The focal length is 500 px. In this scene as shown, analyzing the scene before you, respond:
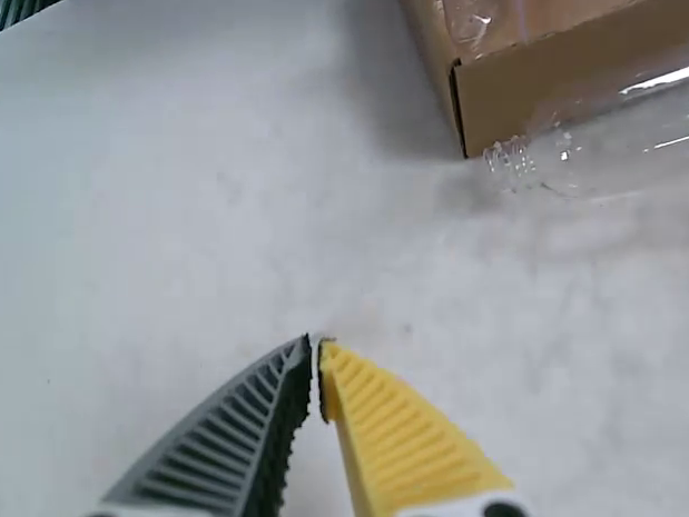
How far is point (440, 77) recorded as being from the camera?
0.179 metres

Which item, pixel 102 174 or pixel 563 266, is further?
pixel 102 174

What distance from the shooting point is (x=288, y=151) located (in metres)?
0.224

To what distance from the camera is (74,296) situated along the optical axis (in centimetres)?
22.0

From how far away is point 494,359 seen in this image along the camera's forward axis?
16.3cm

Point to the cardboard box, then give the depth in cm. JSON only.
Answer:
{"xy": [564, 72], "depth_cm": 16.2}

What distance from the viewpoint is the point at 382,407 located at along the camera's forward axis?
0.107 metres

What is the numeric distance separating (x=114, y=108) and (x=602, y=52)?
8.84 inches

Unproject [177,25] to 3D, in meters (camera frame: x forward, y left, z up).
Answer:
(0.275, 0.092, 0.128)

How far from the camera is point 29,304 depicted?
223mm

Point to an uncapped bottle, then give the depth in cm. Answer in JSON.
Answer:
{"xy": [608, 138], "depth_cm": 18.1}

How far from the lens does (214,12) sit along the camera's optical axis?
10.77 inches

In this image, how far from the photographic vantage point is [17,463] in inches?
7.62

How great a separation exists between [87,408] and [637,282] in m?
0.202

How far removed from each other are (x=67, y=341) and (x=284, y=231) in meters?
0.103

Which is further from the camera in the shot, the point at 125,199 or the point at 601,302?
the point at 125,199

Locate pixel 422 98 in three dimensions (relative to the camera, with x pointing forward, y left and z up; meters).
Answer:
(0.218, -0.033, 0.069)

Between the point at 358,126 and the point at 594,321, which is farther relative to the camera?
the point at 358,126

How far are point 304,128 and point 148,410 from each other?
134 millimetres
